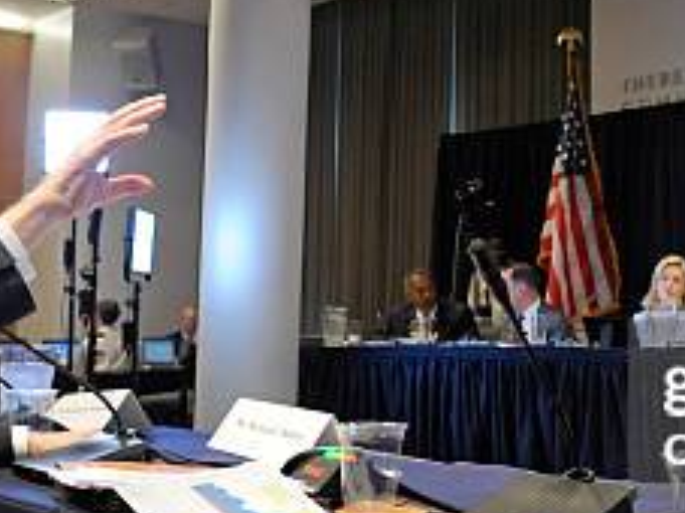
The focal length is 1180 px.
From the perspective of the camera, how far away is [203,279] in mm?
5328

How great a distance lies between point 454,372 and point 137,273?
116 inches

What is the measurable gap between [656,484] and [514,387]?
10.2 ft

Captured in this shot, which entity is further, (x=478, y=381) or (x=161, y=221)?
(x=161, y=221)

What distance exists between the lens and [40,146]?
427 inches

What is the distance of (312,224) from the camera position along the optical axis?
32.7 feet

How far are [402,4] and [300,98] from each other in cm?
413

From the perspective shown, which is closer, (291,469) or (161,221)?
(291,469)

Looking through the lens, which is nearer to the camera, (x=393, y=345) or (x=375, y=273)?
(x=393, y=345)

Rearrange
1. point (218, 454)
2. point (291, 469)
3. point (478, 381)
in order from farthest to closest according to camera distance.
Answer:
point (478, 381) > point (218, 454) > point (291, 469)

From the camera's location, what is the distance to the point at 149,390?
777 cm

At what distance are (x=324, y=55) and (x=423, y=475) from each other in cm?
850

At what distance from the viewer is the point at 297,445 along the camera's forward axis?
68.7 inches

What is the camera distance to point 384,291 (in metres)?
9.09

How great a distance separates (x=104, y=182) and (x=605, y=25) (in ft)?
21.2

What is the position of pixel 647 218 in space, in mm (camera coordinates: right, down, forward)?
(1915, -236, 7281)

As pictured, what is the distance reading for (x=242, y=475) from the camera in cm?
155

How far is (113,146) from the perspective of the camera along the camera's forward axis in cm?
141

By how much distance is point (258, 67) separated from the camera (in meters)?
5.18

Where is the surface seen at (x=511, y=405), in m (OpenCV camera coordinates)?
(0.69, 0.61, 4.81)

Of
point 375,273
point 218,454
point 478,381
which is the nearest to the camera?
point 218,454

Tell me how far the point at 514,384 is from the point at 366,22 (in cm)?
533

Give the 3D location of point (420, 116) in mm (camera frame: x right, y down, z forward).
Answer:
(601, -1067, 8932)
